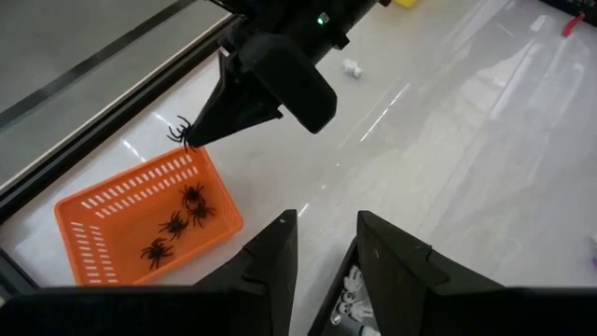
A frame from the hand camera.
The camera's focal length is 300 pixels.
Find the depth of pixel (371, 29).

Approximately 19.7 in.

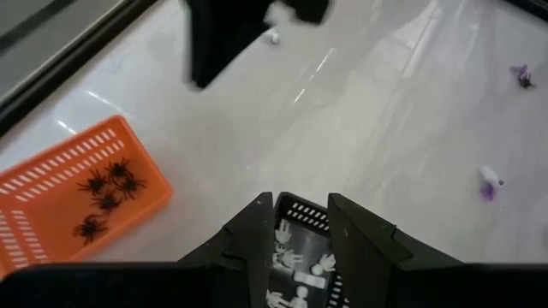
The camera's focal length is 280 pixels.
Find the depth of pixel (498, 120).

Approximately 17.5 in.

